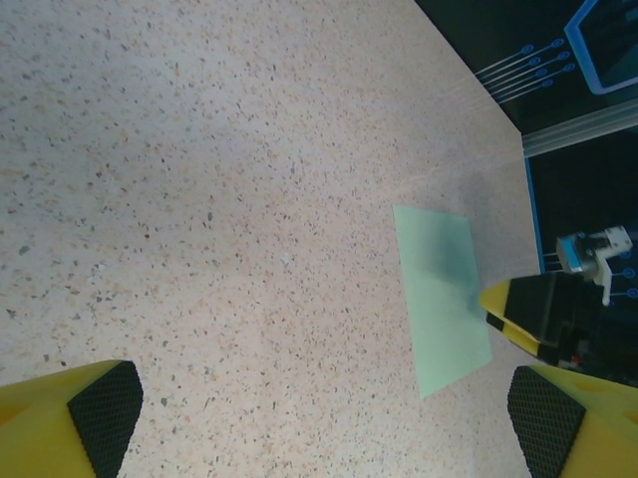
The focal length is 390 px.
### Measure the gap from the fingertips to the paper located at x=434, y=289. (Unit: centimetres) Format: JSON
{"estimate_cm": 35.6}

